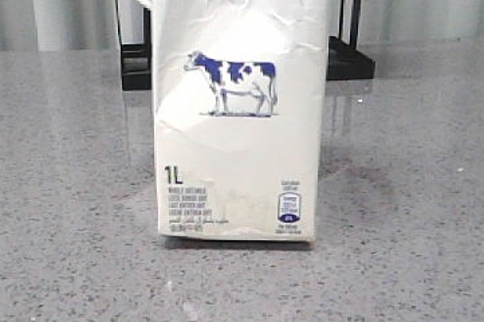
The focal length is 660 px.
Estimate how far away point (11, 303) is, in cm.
27.2
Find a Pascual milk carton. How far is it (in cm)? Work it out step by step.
Pixel: (240, 12)
Edges: (153, 93), (322, 93)
Size in pixels = 322 - 153 = 169 px
Real size ≈ 7.1 cm
Depth = focal length × real size / size in pixels = 660 × 7.1 / 169 = 27.7 cm
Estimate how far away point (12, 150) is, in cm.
44.0
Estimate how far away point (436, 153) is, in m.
0.42
